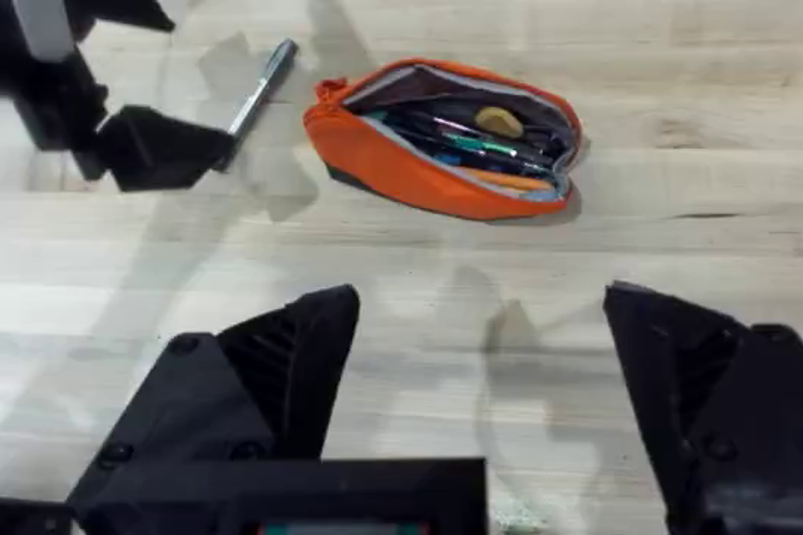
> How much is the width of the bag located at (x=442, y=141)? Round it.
roughly 12 centimetres
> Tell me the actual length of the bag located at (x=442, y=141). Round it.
roughly 21 centimetres
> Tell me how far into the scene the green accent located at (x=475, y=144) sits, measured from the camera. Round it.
roughly 45 centimetres
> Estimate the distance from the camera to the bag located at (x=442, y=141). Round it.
roughly 45 centimetres
